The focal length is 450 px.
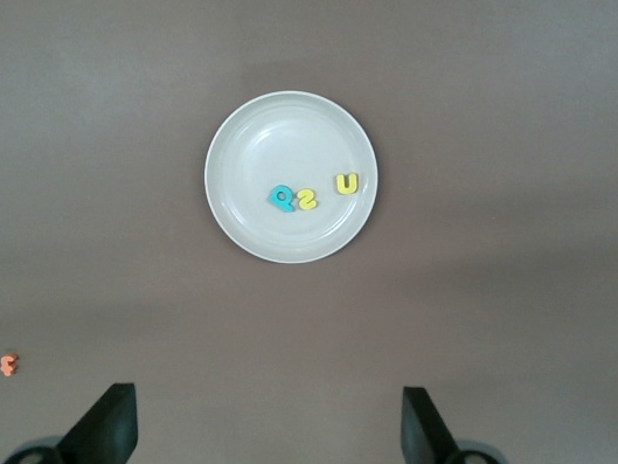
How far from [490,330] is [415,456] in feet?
1.637

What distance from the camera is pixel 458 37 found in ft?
1.642

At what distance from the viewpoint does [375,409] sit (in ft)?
2.017

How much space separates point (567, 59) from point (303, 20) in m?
0.297

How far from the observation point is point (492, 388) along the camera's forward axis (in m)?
0.603

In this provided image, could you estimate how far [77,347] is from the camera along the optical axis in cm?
60.5

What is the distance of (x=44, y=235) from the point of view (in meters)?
0.566

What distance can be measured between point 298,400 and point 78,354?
1.002 ft

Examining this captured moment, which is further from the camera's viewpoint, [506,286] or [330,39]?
[506,286]

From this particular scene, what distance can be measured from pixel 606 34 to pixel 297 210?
39.5 cm

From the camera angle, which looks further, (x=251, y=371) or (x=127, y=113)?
(x=251, y=371)

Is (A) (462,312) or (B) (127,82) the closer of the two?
(B) (127,82)

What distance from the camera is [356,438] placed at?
2.058ft

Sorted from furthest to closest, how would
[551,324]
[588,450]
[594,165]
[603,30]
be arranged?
[588,450]
[551,324]
[594,165]
[603,30]

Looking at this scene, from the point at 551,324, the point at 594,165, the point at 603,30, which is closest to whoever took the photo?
the point at 603,30

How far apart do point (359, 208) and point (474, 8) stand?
9.93 inches

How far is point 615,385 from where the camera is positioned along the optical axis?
0.597 meters

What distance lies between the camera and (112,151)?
53.9cm

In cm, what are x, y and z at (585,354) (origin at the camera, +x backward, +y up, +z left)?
(-58.8, -16.0, -36.1)

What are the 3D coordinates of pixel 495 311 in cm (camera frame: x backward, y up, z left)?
(-57.6, -10.1, -23.8)

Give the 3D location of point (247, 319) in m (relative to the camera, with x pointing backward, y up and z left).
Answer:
(-0.588, -0.114, 0.081)

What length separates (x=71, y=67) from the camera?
1.693 ft

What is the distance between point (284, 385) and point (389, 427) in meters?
0.157
